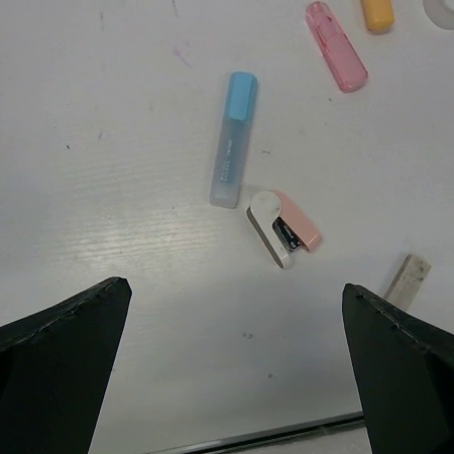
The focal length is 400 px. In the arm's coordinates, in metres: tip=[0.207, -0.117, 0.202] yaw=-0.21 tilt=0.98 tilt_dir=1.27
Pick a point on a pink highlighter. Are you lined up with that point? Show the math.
Pink highlighter: pixel (344, 63)
Going straight down, the gripper lands at: (214, 285)
Gap right in the picture ≈ 0.111 m
Gap up in the picture ≈ 0.197 m
Picture right, in the arm's axes = (cos(yaw), sin(yaw)) = (cos(-0.21), sin(-0.21)) = (0.978, -0.208)
Picture up, in the arm's axes = (-sin(yaw), cos(yaw)) = (0.208, 0.978)
Move = gap right · picture right + gap up · picture up = 0.111 · (0.978, -0.208) + 0.197 · (0.208, 0.978) = (0.150, 0.170) m
New position = tip + move = (0.207, -0.117) + (0.150, 0.170) = (0.357, 0.053) m
Distance to move = √(0.150² + 0.170²) = 0.227 m
Lined up (within 0.02 m)? 0.227 ≥ 0.02, so no
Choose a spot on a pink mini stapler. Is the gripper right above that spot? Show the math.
Pink mini stapler: pixel (286, 229)
Going straight down, the gripper lands at: (214, 285)
Gap right in the picture ≈ 0.058 m
Gap up in the picture ≈ 0.046 m
Picture right, in the arm's axes = (cos(yaw), sin(yaw)) = (cos(-0.21), sin(-0.21)) = (0.978, -0.208)
Picture up, in the arm's axes = (-sin(yaw), cos(yaw)) = (0.208, 0.978)
Move = gap right · picture right + gap up · picture up = 0.058 · (0.978, -0.208) + 0.046 · (0.208, 0.978) = (0.066, 0.033) m
New position = tip + move = (0.207, -0.117) + (0.066, 0.033) = (0.273, -0.084) m
Distance to move = √(0.066² + 0.033²) = 0.074 m
Lined up (within 0.02 m)? 0.074 ≥ 0.02, so no
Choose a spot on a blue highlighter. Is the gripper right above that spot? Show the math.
Blue highlighter: pixel (243, 83)
Going straight down, the gripper lands at: (214, 285)
Gap right in the picture ≈ 0.022 m
Gap up in the picture ≈ 0.170 m
Picture right, in the arm's axes = (cos(yaw), sin(yaw)) = (cos(-0.21), sin(-0.21)) = (0.978, -0.208)
Picture up, in the arm's axes = (-sin(yaw), cos(yaw)) = (0.208, 0.978)
Move = gap right · picture right + gap up · picture up = 0.022 · (0.978, -0.208) + 0.170 · (0.208, 0.978) = (0.057, 0.162) m
New position = tip + move = (0.207, -0.117) + (0.057, 0.162) = (0.264, 0.045) m
Distance to move = √(0.057² + 0.162²) = 0.172 m
Lined up (within 0.02 m)? 0.172 ≥ 0.02, so no
